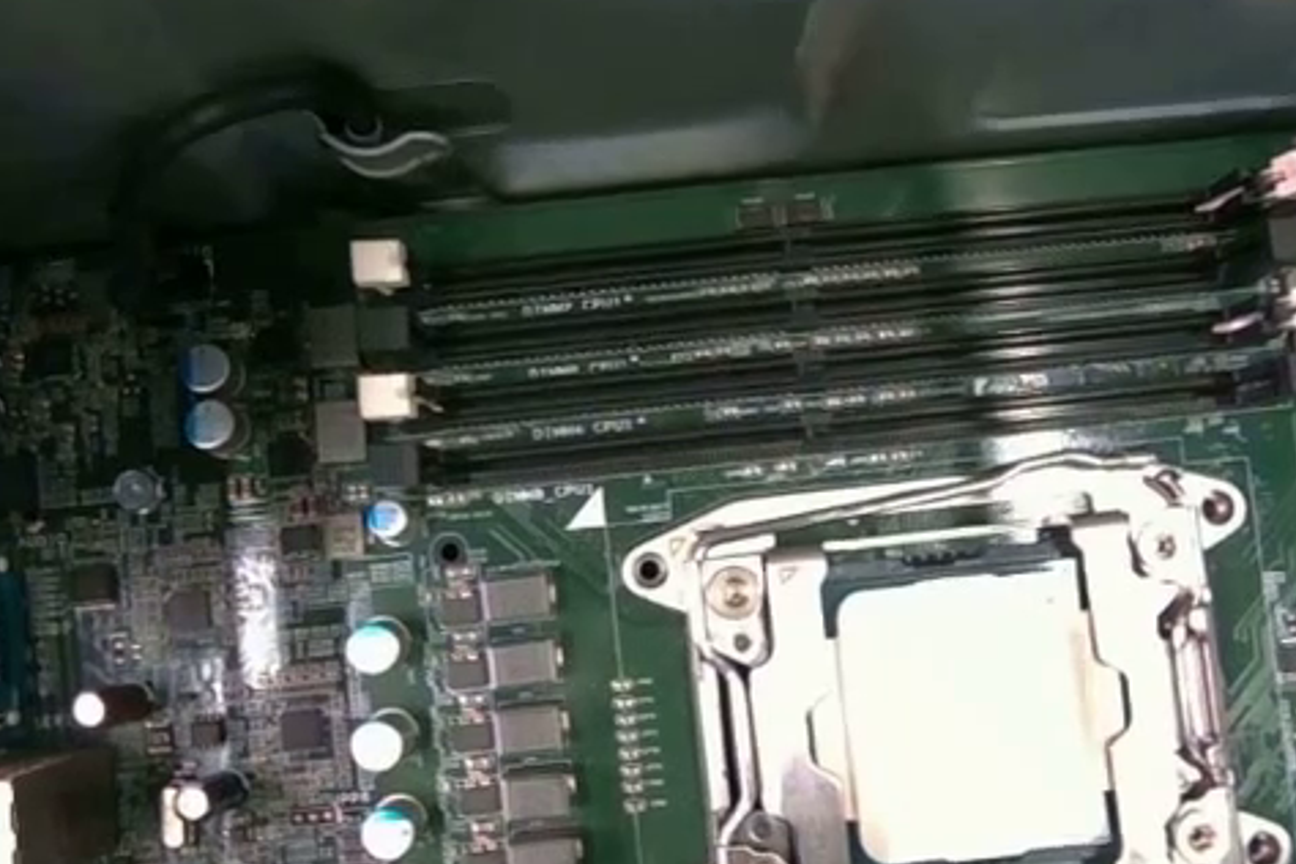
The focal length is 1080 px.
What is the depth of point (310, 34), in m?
0.13
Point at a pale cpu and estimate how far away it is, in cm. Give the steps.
Location: (977, 714)
Endpoints: (958, 576), (997, 858)
Size in pixels = sqrt((997 - 958)^2 + (858 - 576)^2) = 285 px
Real size ≈ 4.4 cm
Depth = focal length * real size / size in pixels = 1080 * 4.4 / 285 = 16.7 cm
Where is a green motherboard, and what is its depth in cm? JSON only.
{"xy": [570, 515], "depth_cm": 17.7}
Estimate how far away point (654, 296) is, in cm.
17.9
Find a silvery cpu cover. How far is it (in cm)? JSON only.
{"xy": [791, 714], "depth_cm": 16.9}
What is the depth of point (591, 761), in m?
0.17
